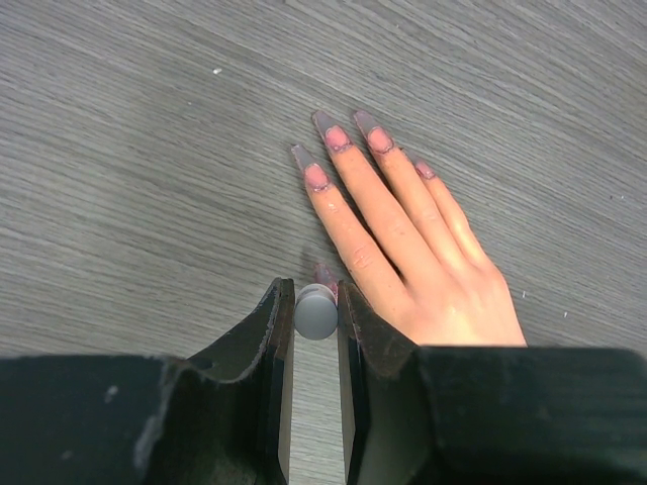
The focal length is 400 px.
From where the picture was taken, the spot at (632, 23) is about 21.9 cm away.
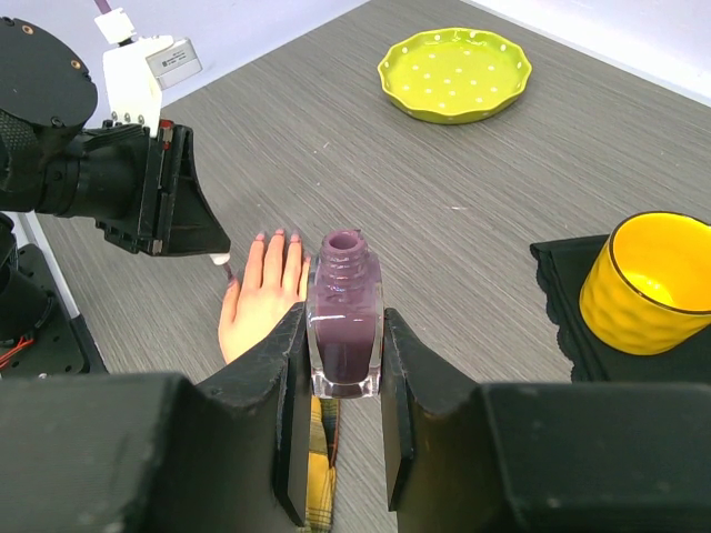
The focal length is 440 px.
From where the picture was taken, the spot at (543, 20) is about 63.6 cm away.
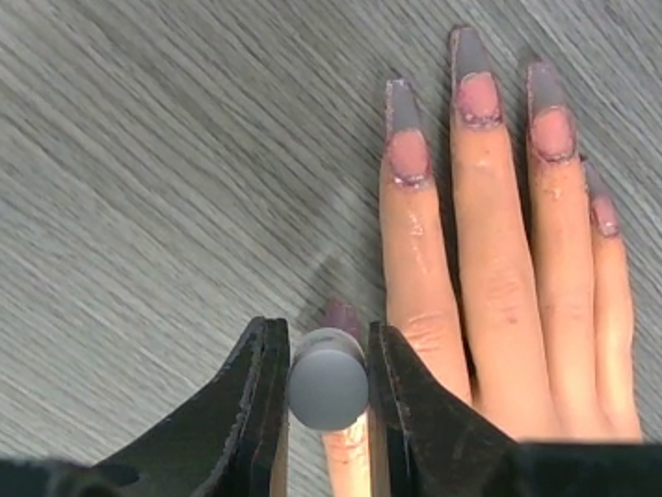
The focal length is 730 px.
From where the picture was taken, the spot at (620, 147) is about 18.6 cm away.
